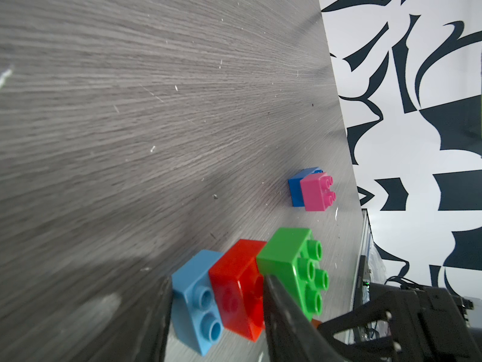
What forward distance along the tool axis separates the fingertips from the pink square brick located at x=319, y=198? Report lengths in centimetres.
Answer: 11.0 centimetres
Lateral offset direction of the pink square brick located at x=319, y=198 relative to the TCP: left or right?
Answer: right
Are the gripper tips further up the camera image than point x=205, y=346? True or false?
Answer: true
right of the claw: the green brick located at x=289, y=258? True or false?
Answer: true
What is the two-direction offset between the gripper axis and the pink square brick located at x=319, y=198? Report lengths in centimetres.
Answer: right by 10.8 centimetres, down by 2.4 centimetres
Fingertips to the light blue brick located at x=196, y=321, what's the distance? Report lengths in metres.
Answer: 0.016 metres
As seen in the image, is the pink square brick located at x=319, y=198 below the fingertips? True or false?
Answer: false
